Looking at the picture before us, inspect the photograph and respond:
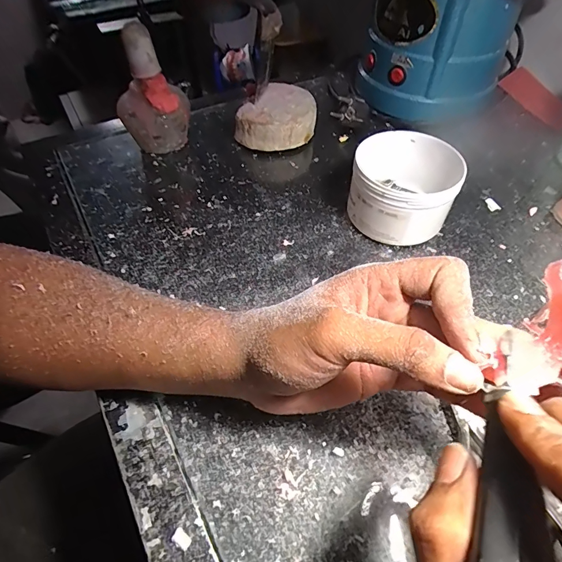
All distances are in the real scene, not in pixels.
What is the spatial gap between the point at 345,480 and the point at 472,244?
0.238m

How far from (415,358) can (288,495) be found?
120 mm

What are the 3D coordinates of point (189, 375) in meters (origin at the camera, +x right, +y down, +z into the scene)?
(-0.052, 0.053, 0.216)

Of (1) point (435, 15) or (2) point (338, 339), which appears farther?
(1) point (435, 15)

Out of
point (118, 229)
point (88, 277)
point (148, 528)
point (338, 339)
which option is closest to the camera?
point (338, 339)

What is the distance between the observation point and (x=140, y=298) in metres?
0.231

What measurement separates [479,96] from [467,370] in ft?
1.498

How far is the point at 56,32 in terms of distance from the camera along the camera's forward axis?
1087 mm

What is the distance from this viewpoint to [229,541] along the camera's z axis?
0.210 meters

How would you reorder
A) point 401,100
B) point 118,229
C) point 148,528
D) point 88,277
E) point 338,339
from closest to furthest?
point 338,339 → point 148,528 → point 88,277 → point 118,229 → point 401,100

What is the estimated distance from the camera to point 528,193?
15.62 inches

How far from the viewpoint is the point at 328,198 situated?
39.1cm

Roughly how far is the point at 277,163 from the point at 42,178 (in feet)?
0.840

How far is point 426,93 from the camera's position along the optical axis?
445 mm

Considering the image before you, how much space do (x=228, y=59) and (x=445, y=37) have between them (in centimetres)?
56.8

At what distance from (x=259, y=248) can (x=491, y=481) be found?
254 mm

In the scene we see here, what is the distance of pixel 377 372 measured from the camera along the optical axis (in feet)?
0.719

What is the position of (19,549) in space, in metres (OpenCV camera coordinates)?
(-0.254, 0.261, 0.372)

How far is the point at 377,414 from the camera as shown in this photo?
0.828 ft

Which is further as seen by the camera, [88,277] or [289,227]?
[289,227]

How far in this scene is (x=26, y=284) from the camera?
23.7 centimetres

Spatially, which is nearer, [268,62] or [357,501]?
[357,501]

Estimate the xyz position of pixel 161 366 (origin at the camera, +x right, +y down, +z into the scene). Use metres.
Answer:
(-0.068, 0.048, 0.217)
